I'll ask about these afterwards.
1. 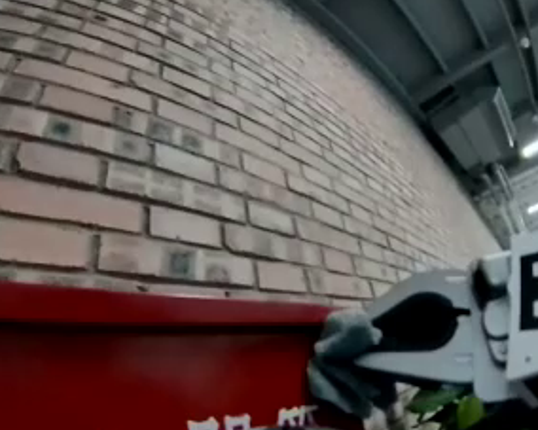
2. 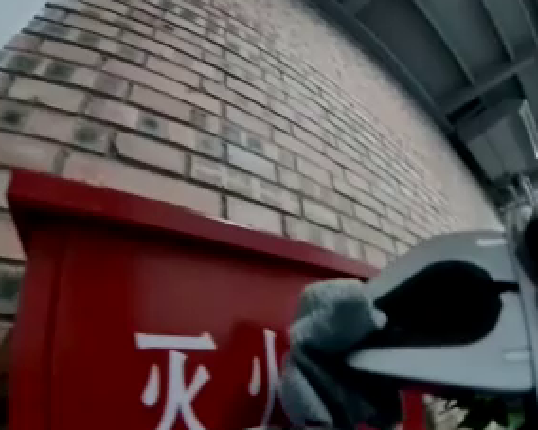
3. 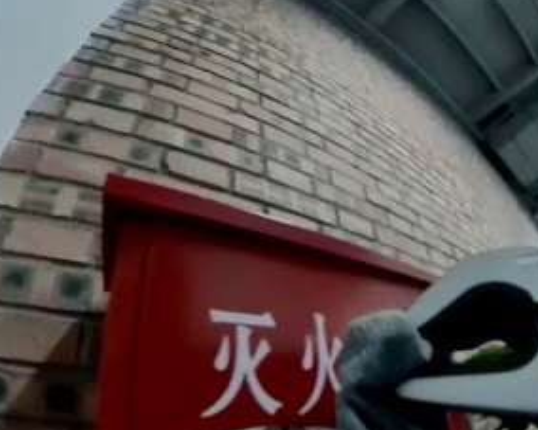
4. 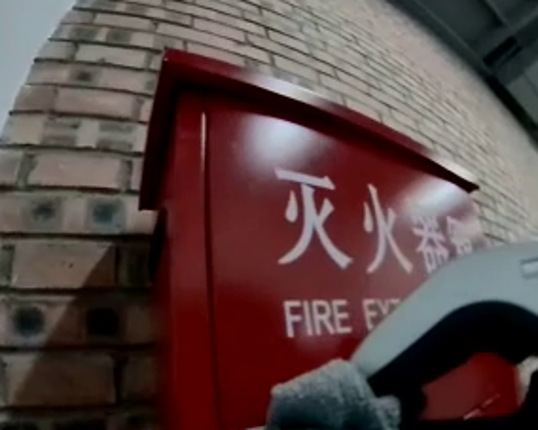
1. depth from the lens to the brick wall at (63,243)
10.8 inches
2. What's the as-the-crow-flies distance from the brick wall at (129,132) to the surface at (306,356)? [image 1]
16.8 inches
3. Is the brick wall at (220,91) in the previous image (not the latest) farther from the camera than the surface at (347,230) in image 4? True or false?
True
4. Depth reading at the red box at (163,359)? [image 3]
5.0 inches
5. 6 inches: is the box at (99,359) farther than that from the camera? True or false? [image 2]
False
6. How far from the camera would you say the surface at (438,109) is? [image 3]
87.0 inches
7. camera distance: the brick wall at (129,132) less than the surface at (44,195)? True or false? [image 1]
False
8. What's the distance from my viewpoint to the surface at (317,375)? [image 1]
7.0 inches
